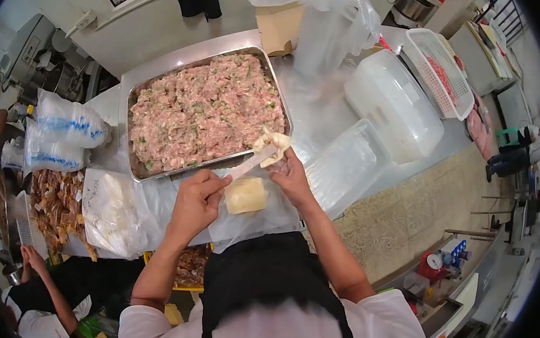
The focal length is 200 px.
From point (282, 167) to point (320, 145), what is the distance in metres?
0.213

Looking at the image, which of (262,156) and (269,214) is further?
(269,214)

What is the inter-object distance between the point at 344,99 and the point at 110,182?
80.2cm

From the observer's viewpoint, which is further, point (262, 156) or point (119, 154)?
point (119, 154)

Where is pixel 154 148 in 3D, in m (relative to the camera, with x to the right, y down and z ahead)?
(-0.313, -0.053, 0.464)

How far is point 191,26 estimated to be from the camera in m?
1.045

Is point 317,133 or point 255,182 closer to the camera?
point 255,182

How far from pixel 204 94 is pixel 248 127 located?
159mm

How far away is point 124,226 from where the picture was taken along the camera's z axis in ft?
1.451

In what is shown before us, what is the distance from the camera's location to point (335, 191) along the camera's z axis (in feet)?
1.828

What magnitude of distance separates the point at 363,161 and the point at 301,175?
1.014 ft

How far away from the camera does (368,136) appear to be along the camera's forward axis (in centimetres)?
56.6

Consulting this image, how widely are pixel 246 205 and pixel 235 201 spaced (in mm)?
30

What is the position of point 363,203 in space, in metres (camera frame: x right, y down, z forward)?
(0.777, 0.294, 1.488)

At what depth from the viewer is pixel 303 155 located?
564 mm

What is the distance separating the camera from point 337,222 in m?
1.505

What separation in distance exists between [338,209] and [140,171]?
61.3cm

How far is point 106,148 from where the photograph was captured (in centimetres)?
56.1

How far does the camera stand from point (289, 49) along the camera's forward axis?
57.4 centimetres

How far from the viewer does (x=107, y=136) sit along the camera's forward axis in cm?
51.6

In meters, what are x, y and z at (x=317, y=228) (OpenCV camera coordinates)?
(0.096, 0.120, 0.374)

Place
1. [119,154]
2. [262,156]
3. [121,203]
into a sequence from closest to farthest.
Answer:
[262,156], [121,203], [119,154]

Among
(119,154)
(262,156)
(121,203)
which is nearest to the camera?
(262,156)
